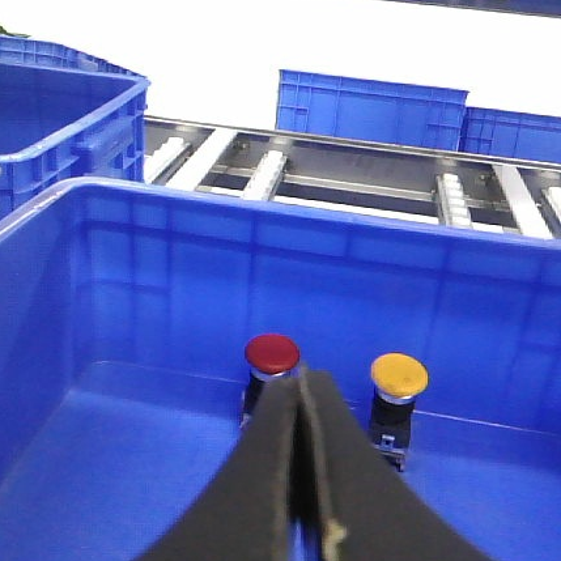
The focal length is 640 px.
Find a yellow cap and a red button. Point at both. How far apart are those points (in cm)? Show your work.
Yellow cap: at (399, 374), depth ~ 42.2 cm
Red button: at (271, 353), depth ~ 43.3 cm
Offset in the image plane ~ 8.6 cm
Depth offset = 43.3 - 42.2 = 1.1 cm
Distance = sqrt(offset in the image plane**2 + depth offset**2) = sqrt(8.6**2 + 1.1**2) = 8.7 cm
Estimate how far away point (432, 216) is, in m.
0.963
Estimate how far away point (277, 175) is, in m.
0.919
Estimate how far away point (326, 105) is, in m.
1.214
